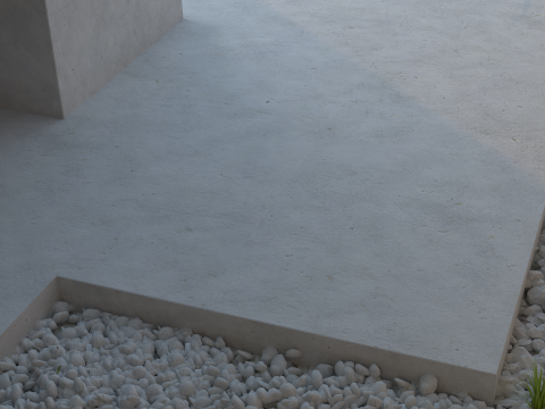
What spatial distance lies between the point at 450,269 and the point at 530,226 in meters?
0.33

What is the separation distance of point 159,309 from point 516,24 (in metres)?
2.20

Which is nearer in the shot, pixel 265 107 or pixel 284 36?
pixel 265 107

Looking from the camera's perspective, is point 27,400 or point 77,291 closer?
point 27,400

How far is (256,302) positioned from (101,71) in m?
1.40

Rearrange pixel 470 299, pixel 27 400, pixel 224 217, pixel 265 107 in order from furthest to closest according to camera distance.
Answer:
pixel 265 107, pixel 224 217, pixel 470 299, pixel 27 400

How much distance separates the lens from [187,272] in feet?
8.96

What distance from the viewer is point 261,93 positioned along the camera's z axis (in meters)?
3.62

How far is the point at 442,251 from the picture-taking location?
2777mm

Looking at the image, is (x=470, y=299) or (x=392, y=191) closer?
(x=470, y=299)

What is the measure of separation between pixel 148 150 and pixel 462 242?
1.09 m

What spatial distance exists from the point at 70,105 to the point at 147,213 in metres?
0.72

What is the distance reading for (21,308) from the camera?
2.62 m

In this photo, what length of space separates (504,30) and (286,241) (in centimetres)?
173

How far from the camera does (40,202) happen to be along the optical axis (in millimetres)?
3042

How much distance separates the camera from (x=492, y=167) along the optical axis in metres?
3.15

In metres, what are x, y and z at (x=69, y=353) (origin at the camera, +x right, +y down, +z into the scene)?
(-0.51, 0.38, 2.58)

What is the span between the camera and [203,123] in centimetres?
344

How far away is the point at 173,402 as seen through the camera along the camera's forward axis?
2.41 metres

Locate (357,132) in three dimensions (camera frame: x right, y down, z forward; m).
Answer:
(0.29, -0.24, 3.36)

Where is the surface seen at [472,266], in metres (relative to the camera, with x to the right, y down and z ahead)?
(0.55, 0.17, 2.71)

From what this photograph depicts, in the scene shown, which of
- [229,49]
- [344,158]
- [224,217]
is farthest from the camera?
[229,49]

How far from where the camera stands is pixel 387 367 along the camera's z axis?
247 centimetres
